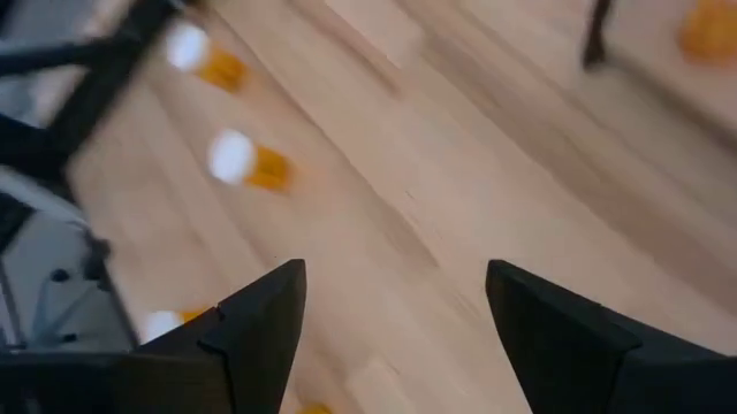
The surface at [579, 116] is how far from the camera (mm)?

280 mm

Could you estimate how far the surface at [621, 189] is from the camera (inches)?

10.3 in

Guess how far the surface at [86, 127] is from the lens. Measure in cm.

54.6 cm

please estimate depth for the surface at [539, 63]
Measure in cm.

29.8 cm

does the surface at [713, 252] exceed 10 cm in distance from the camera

yep

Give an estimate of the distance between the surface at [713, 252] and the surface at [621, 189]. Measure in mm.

65 mm

